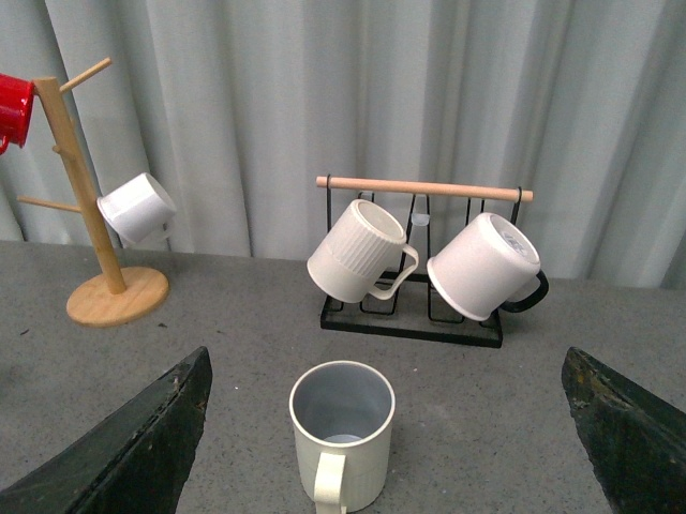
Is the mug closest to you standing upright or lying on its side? Standing upright
Tell me how far it is between the cup near (340, 433) and the surface at (575, 103). Tell me briefly. About 0.505m apart.
Determine whether the cup near (340, 433) is positioned at a distance of less than 0.2m from the camera. no
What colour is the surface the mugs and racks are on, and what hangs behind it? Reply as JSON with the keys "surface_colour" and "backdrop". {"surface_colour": "dark grey", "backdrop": "light grey curtain"}
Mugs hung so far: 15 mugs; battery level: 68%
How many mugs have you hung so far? I have hung 15 mugs so far.
From this vantage point, how far off is the surface at (532, 141)? Tell me briefly. About 0.590m from the camera.
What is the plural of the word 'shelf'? The plural of 'shelf' is 'shelves'.
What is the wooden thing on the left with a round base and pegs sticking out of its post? A mug tree
